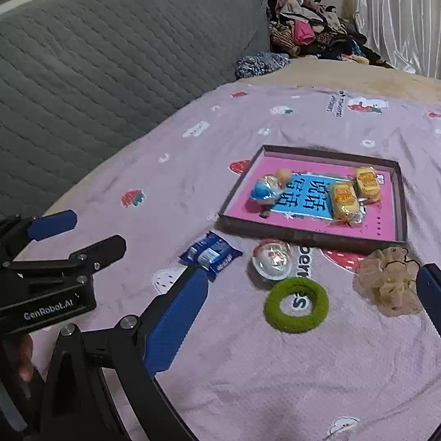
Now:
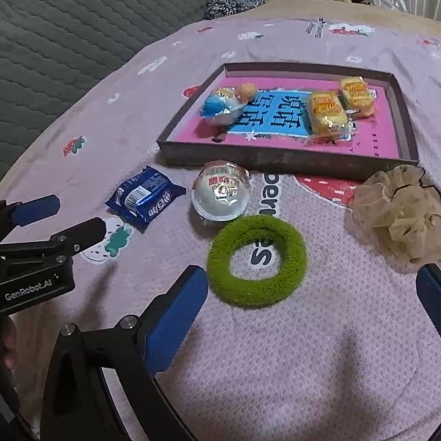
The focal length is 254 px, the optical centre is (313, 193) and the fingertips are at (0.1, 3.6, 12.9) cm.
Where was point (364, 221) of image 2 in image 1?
[365, 283]
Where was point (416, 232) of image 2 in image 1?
[396, 291]
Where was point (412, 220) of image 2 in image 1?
[394, 284]
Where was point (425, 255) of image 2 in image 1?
[402, 305]
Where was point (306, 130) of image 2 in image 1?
[329, 213]
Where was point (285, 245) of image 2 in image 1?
[316, 296]
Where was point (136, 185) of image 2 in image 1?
[206, 247]
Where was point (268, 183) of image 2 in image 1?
[302, 253]
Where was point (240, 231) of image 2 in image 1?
[287, 287]
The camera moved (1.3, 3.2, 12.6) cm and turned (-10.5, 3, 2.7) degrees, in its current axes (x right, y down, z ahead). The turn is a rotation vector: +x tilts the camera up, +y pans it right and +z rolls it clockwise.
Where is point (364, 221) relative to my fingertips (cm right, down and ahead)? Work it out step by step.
In image 1: (365, 283)
Lens distortion: too large to triangulate
Estimated depth ≈ 21.2 cm
Right of the camera ≈ 4.4 cm
Down from the camera ≈ 2.4 cm
Offset = (right, down, depth) - fingertips = (4.4, 2.4, 21.2) - (0.1, 3.6, 12.9) = (4.3, -1.2, 8.3) cm
Would closing now pinch that exact spot? no
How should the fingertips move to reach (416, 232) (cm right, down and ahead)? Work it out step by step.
In image 1: (396, 291)
Lens distortion: too large to triangulate
Estimated depth ≈ 17.8 cm
Right of the camera ≈ 7.7 cm
Down from the camera ≈ 3.0 cm
Offset = (right, down, depth) - fingertips = (7.7, 3.0, 17.8) - (0.1, 3.6, 12.9) = (7.6, -0.6, 4.9) cm
Would closing now pinch that exact spot? no
